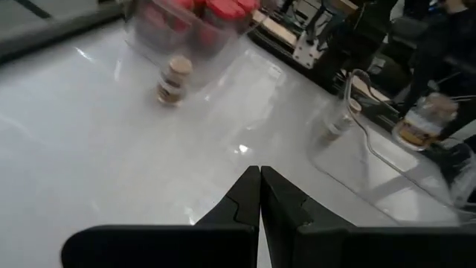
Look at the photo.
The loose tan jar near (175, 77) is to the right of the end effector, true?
No.
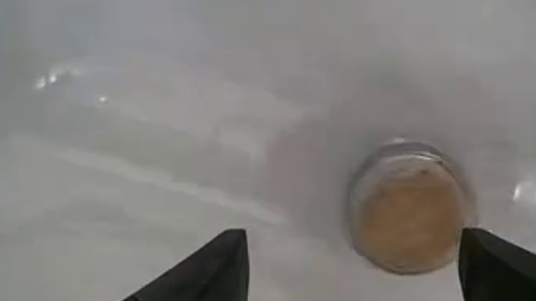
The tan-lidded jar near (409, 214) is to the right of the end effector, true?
Yes.
